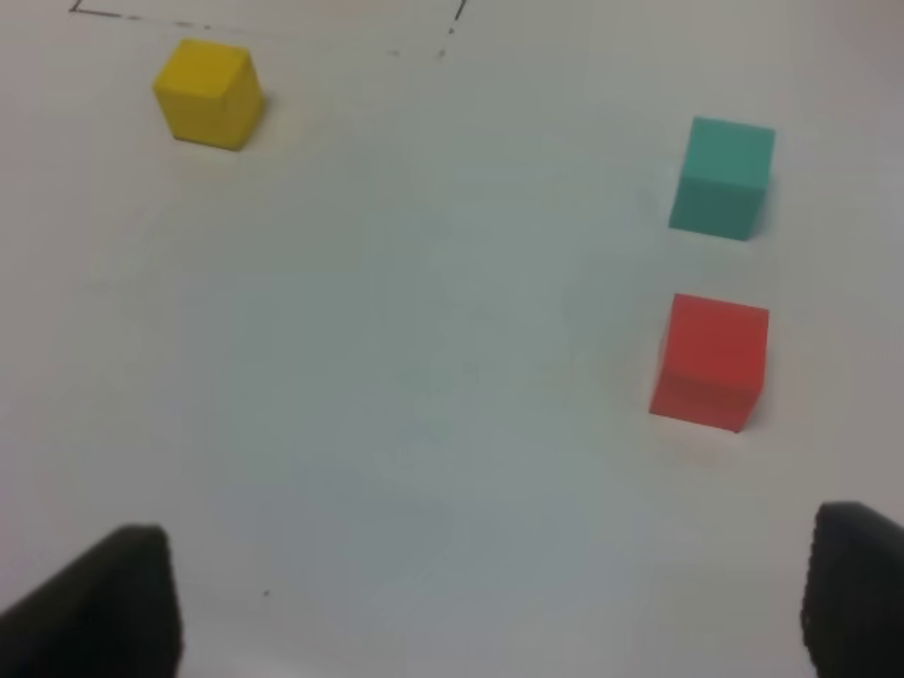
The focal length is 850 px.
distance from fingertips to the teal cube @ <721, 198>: 33 cm
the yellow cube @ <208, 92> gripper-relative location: left 13 cm, then up 2 cm, then forward 36 cm
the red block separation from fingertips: 25 cm
